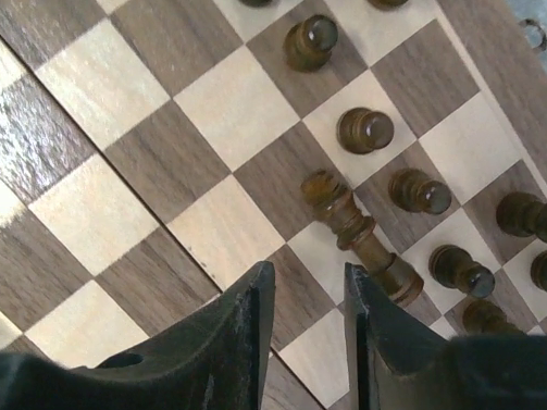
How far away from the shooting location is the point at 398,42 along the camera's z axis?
16.1 cm

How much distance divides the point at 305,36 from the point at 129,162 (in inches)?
2.76

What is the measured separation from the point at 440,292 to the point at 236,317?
10.3cm

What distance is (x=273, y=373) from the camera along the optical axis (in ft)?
0.572

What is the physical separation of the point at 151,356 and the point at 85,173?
3.77 inches

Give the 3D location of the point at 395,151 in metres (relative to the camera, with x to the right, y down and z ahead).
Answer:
(0.044, -0.019, 0.166)

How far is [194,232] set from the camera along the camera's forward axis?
165mm

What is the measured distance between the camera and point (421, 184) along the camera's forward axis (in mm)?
149

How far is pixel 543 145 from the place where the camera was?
0.556ft

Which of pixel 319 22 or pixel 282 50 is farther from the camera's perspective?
pixel 282 50

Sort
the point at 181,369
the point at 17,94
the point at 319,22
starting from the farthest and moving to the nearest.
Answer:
the point at 17,94
the point at 319,22
the point at 181,369

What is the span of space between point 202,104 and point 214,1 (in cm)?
3.3

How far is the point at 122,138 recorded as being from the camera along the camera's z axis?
15.9cm

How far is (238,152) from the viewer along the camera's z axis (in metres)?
0.162

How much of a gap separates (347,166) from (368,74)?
33 mm

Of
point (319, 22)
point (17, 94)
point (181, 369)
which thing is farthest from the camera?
point (17, 94)

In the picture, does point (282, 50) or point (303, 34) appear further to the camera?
point (282, 50)

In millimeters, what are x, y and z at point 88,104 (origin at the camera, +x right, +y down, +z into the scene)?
(-58, -32, 157)

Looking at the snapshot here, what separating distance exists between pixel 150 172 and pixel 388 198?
3.25 inches

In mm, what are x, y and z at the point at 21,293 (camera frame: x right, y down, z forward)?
(-82, 29, 164)

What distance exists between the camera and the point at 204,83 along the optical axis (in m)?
0.158

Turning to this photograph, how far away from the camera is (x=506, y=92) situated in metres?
0.166
